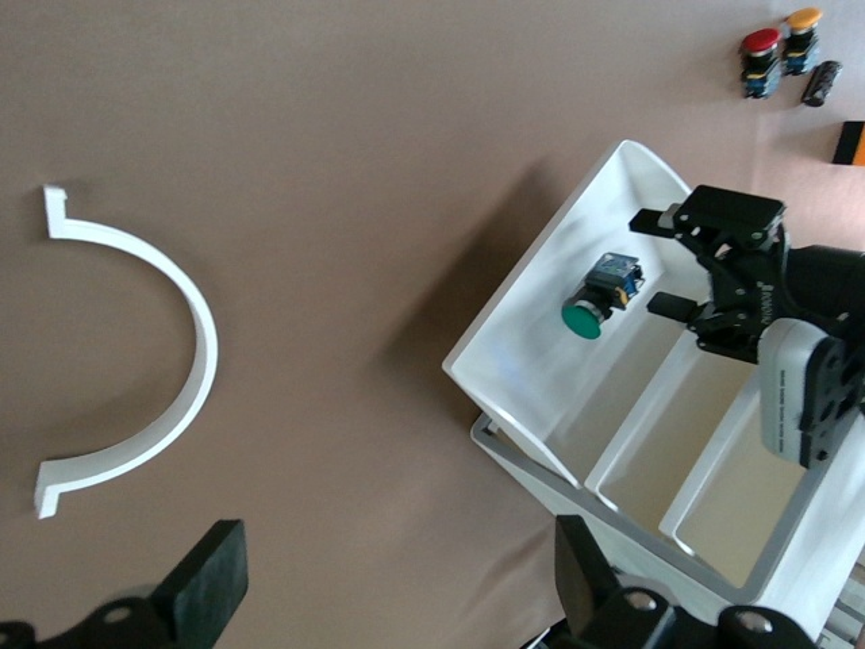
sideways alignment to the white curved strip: 8.4 in to the left
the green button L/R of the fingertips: Right
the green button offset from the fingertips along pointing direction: 11.1 in
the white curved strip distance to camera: 12.4 in
